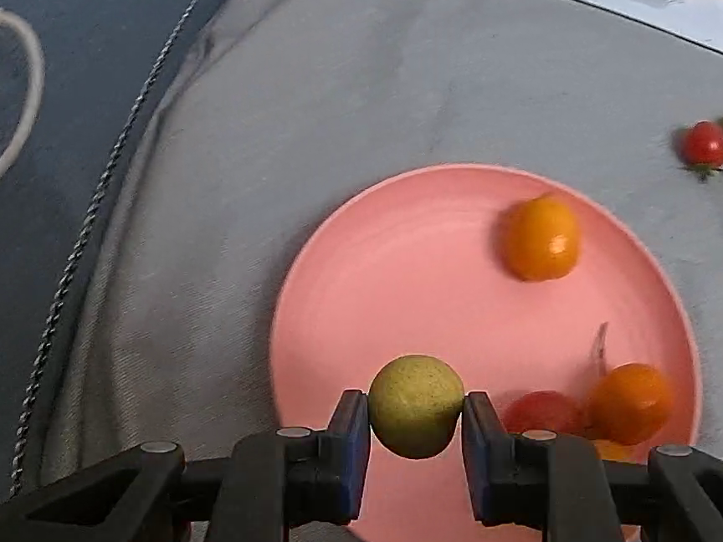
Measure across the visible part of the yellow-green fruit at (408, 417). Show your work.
Actual size ≈ 2.4 cm
Endpoints: (396, 455), (429, 356)
Size in pixels = √((429 - 396)² + (455 - 356)²) = 104 px
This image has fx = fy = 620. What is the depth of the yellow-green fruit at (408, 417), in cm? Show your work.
Distance from the camera = focal length × actual size / size in pixels = 620 × 2.4 / 104 = 14.3 cm
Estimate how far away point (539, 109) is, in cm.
36.8
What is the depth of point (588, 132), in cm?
36.6
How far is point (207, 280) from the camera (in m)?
0.265
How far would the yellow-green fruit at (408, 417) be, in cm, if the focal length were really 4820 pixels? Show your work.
Distance from the camera = focal length × actual size / size in pixels = 4820 × 2.4 / 104 = 111.2 cm
